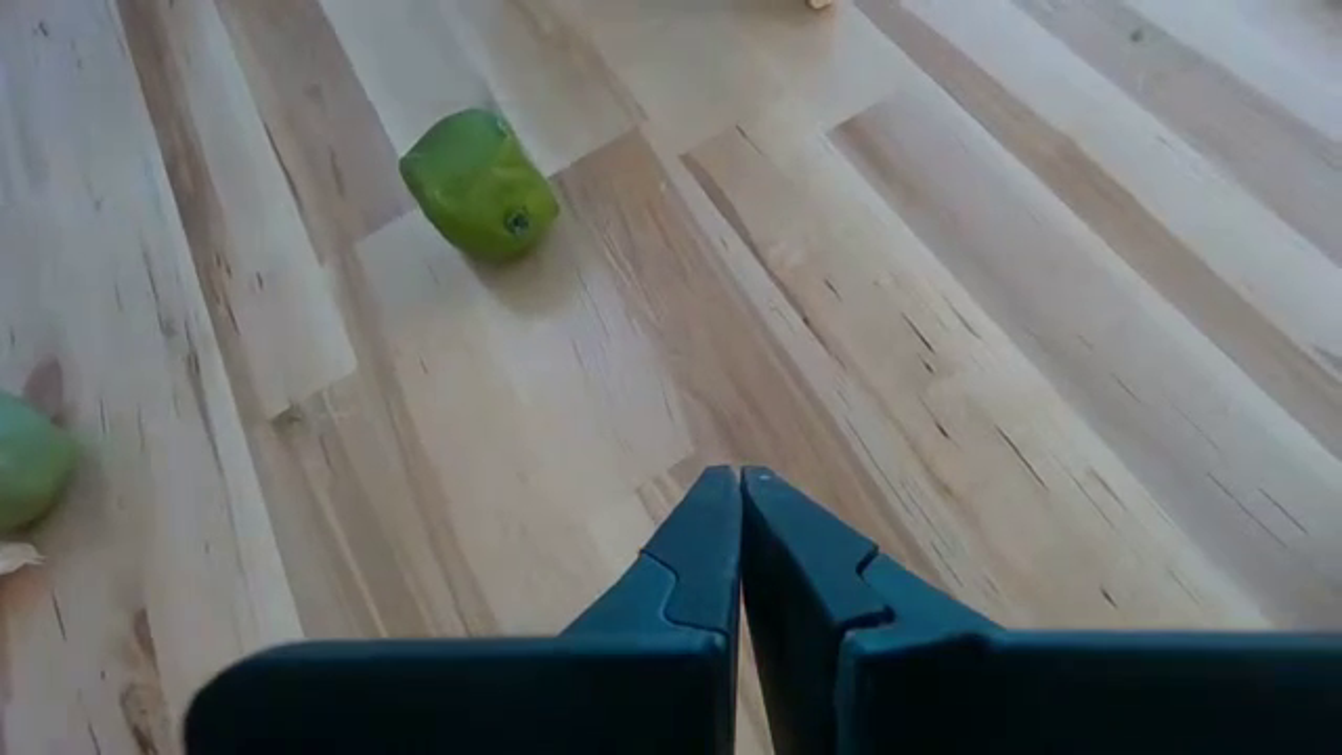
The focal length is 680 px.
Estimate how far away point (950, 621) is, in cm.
5.9
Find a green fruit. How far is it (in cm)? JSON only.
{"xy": [483, 191], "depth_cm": 20.4}
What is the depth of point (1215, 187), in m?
0.21
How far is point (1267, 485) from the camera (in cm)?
17.4
